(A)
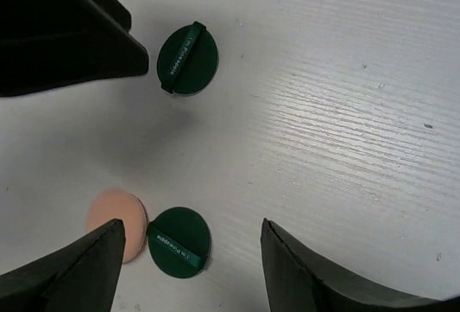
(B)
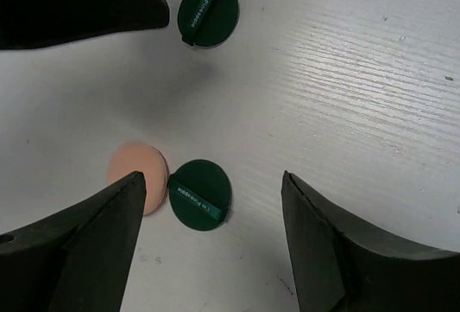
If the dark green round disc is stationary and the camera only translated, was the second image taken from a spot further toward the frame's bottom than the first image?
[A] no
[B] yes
B
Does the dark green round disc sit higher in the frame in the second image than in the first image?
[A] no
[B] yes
B
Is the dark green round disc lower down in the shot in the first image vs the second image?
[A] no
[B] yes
B
